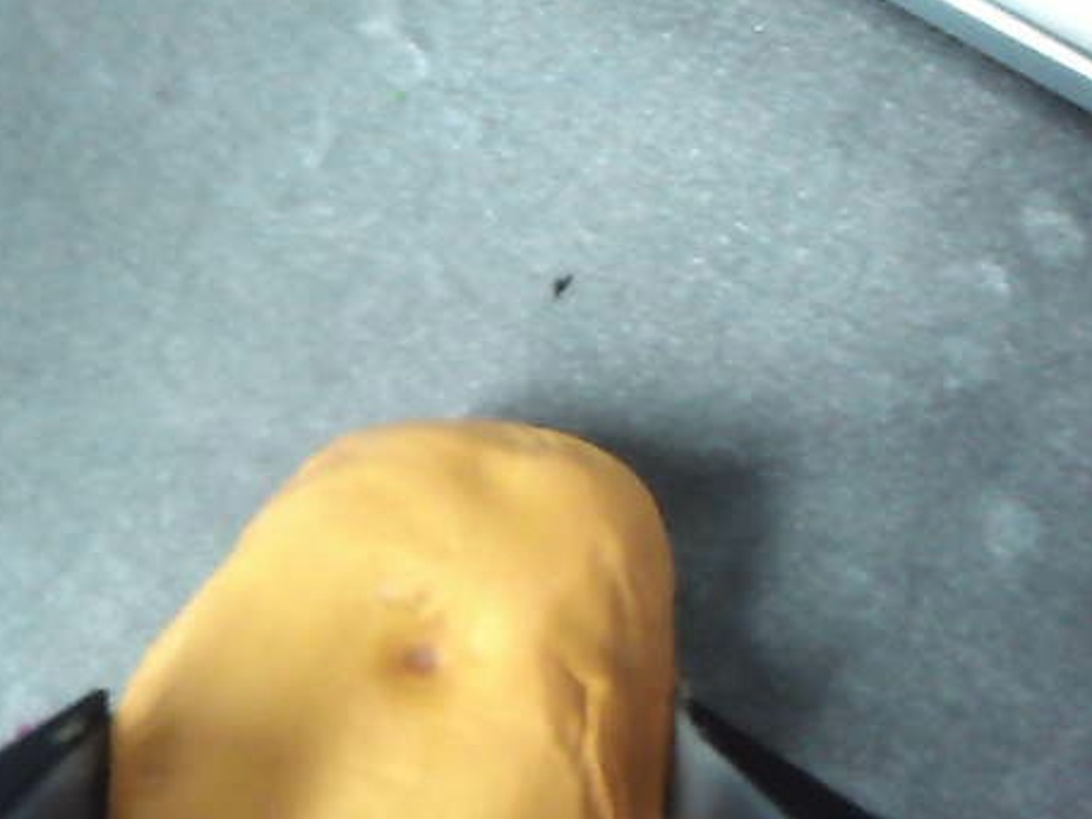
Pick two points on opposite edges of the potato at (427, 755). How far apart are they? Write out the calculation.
Real span ≈ 5.7 cm
Endpoints: (114, 755), (666, 755)
Span in the image = 666 - 114 = 552 px
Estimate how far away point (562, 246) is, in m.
0.167
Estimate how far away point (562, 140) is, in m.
0.170
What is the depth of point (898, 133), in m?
0.159
